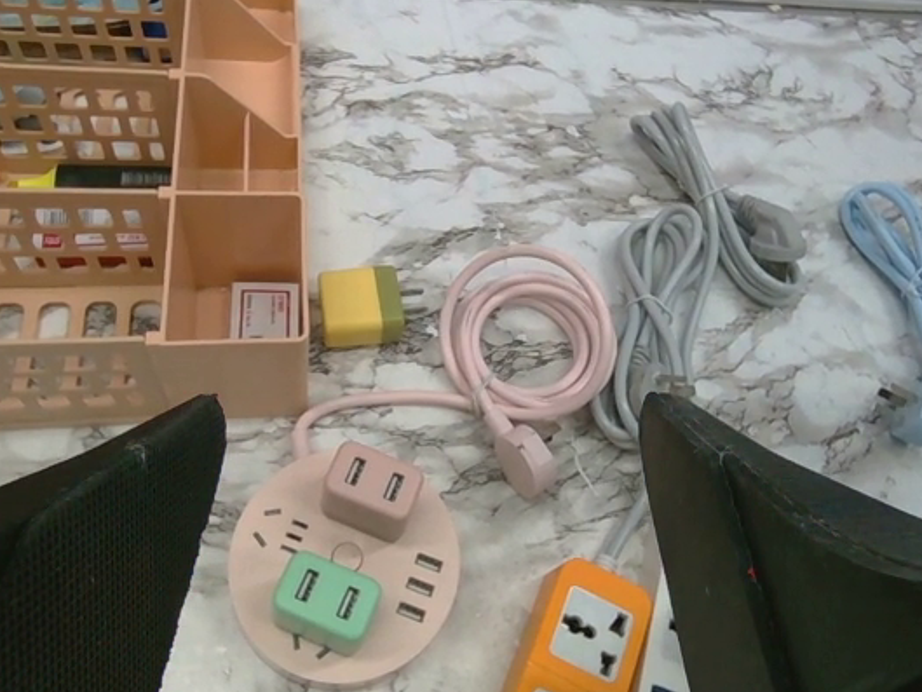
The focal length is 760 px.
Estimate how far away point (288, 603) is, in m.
0.296
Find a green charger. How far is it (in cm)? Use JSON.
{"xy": [325, 598], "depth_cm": 30.0}
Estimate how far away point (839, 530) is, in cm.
8.0
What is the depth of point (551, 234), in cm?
50.8
